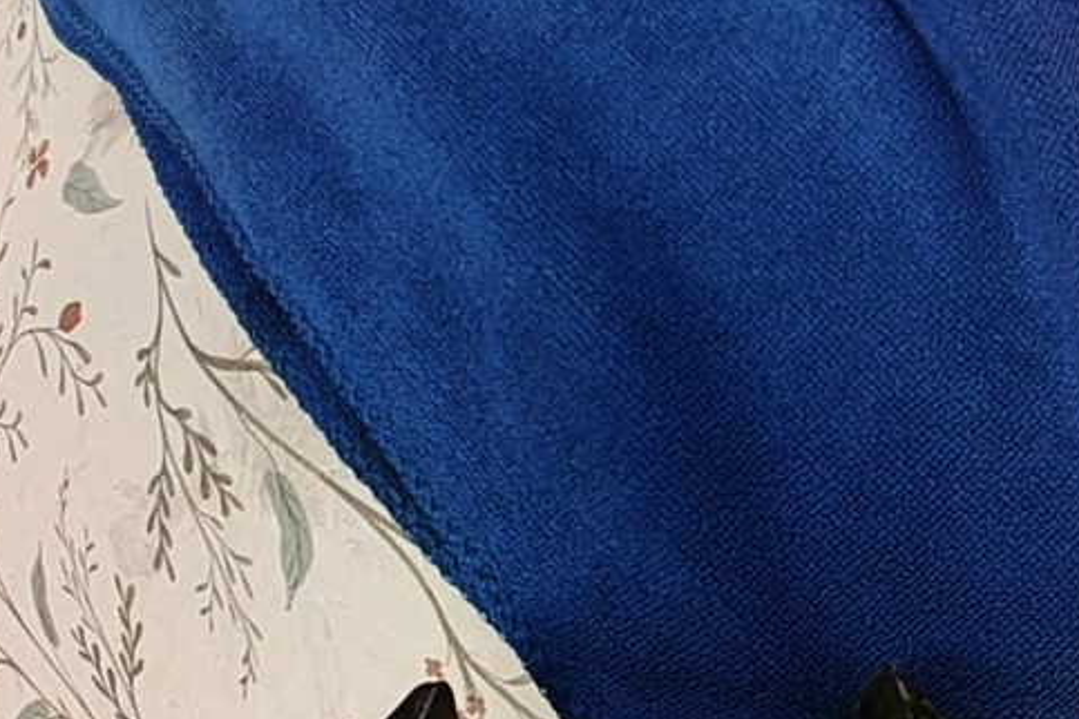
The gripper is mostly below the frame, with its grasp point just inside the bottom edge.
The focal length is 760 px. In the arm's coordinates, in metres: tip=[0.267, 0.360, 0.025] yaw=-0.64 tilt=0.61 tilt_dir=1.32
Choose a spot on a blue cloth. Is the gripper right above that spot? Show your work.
Blue cloth: at (791, 260)
Going straight down, the gripper lands at: (674, 696)
Gap right in the image ≈ 0.018 m
Gap up in the image ≈ 0.062 m
Image right, in the arm's axes = (cos(yaw), sin(yaw)) = (cos(-0.64), sin(-0.64)) = (0.802, -0.597)
Image up, in the arm's axes = (-sin(yaw), cos(yaw)) = (0.597, 0.802)
Move = gap right · image right + gap up · image up = 0.018 · (0.802, -0.597) + 0.062 · (0.597, 0.802) = (0.051, 0.039) m
New position = tip + move = (0.267, 0.360) + (0.051, 0.039) = (0.318, 0.399) m
Distance to move = √(0.051² + 0.039²) = 0.064 m
Lined up (within 0.02 m)? 0.064 ≥ 0.02, so no
